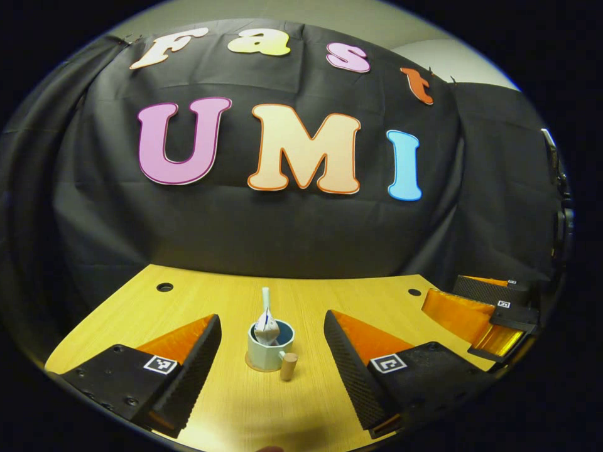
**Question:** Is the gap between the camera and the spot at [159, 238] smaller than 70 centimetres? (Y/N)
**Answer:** Y

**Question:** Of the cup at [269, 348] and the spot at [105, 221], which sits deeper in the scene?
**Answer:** the spot at [105, 221]

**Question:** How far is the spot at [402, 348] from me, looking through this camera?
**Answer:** about 8.1 centimetres

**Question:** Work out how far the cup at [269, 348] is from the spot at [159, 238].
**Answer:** about 52.0 centimetres

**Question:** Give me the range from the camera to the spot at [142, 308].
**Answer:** about 34.1 centimetres

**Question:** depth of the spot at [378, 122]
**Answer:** about 57.1 centimetres

